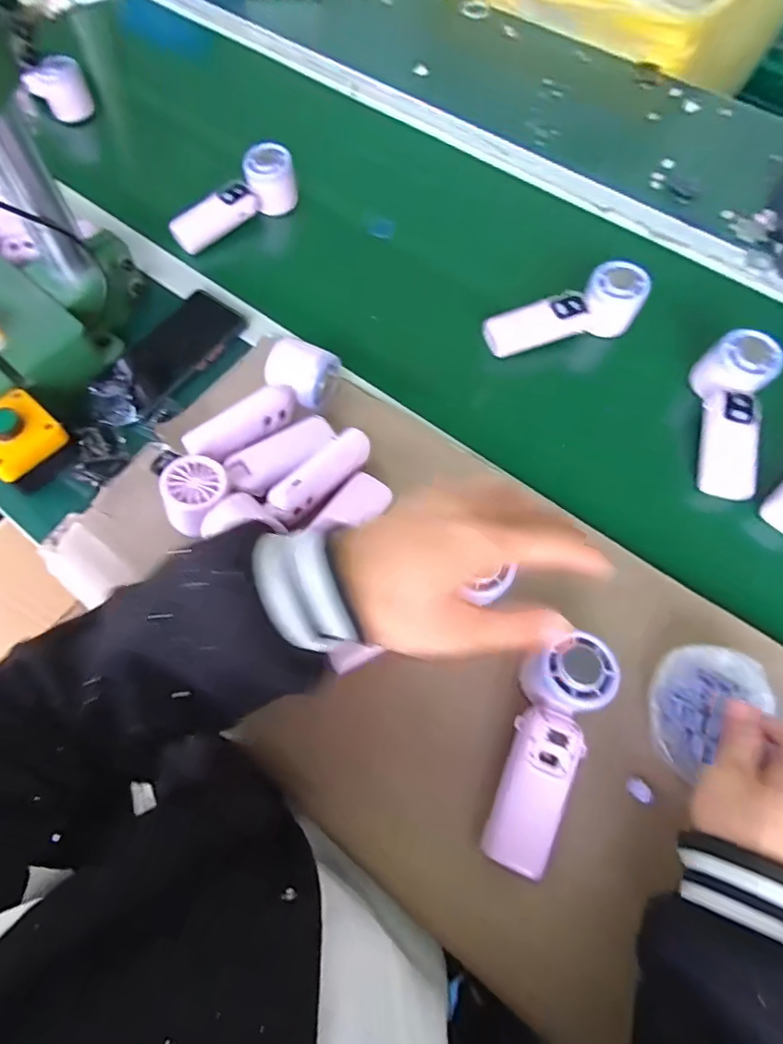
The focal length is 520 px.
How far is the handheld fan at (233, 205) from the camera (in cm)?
61.8
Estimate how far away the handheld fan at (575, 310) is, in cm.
55.1
